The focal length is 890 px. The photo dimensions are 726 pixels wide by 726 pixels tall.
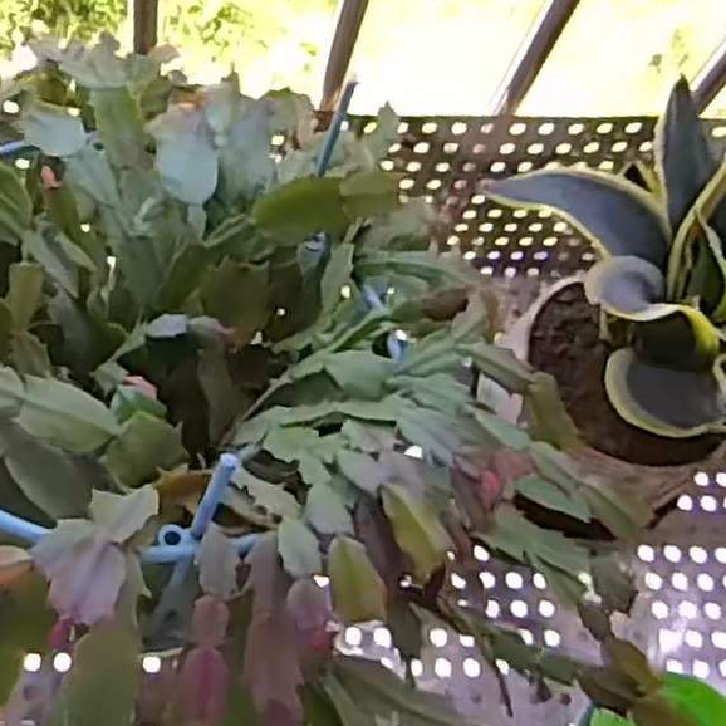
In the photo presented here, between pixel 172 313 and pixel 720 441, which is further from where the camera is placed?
pixel 720 441

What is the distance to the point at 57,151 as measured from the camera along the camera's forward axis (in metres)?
0.341

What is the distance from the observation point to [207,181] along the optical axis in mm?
353

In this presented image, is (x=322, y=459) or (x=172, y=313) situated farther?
(x=172, y=313)

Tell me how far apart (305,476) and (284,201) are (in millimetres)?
115

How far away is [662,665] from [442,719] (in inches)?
11.28

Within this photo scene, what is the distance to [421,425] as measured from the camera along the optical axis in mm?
315

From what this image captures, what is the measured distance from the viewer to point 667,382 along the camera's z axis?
0.454 metres

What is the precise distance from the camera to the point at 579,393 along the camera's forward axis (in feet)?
1.779

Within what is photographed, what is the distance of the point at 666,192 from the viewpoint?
49.5 centimetres

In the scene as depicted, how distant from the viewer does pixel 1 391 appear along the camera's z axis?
0.288 m

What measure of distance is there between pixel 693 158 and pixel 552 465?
0.780 ft

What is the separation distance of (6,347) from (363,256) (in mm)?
146

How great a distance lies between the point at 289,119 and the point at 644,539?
392 millimetres

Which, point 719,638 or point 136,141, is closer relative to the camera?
point 136,141

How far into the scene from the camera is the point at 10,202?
1.085ft

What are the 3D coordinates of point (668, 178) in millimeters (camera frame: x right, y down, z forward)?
(149, -96, 497)

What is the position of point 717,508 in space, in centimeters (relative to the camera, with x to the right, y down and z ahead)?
(23.4, 9.8, 68.2)

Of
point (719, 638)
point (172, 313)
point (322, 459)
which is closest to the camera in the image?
point (322, 459)

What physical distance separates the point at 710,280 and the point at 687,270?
2.2cm

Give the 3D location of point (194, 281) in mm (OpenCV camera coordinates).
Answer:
(-71, -34, 359)

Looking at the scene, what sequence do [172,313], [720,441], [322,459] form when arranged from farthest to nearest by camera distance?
1. [720,441]
2. [172,313]
3. [322,459]

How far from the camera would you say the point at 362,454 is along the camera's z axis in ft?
1.008
